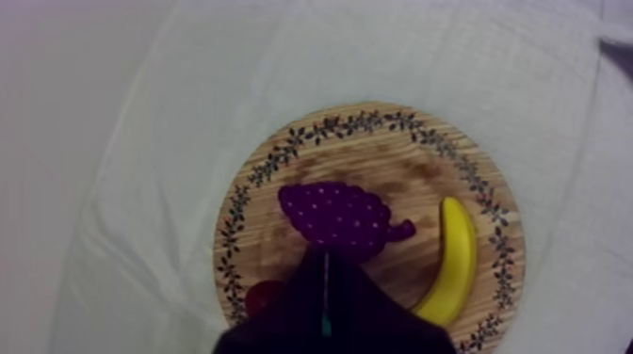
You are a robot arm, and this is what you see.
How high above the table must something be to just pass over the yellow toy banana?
0.036 m

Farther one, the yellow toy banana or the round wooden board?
the round wooden board

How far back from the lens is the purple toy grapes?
0.316 m

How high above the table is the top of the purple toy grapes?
0.050 m

